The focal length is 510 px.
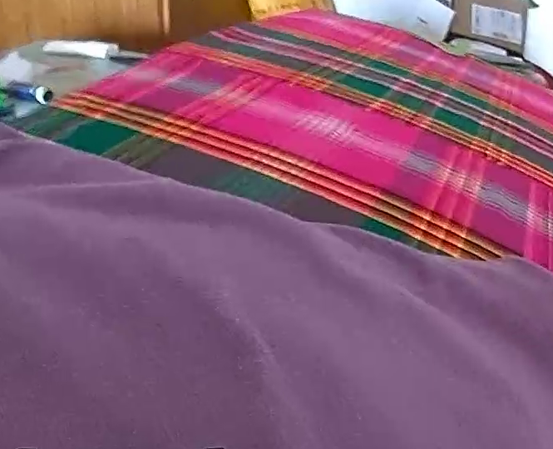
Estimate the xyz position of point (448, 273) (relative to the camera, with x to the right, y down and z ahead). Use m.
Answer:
(0.069, 0.016, 0.195)

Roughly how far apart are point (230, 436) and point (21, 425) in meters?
0.057

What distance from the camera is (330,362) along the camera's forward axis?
0.496 feet

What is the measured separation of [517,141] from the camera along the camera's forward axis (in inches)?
14.69

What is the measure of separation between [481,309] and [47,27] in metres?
1.261

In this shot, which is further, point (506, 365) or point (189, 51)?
point (189, 51)

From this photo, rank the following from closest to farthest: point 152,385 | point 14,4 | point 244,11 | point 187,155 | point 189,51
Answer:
1. point 152,385
2. point 187,155
3. point 189,51
4. point 14,4
5. point 244,11

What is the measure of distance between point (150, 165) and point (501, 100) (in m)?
0.364

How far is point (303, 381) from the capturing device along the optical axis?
14.4cm

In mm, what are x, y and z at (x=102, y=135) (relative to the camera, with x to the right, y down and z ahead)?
(-97, -54, 284)

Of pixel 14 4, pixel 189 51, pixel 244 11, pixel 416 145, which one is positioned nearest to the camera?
pixel 416 145

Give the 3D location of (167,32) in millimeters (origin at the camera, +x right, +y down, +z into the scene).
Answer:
(-212, -428, 1065)

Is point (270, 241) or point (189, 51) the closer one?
point (270, 241)

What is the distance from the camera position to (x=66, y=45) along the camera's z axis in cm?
80.2

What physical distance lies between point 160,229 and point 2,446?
100 mm

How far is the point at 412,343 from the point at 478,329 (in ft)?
0.101

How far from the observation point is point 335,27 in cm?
56.0

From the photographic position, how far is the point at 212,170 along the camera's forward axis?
10.29 inches

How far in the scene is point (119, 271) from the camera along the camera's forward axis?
0.167 metres

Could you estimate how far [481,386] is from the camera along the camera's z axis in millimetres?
154

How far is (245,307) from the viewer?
163mm

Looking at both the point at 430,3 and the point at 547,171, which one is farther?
the point at 430,3

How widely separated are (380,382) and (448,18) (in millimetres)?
1235
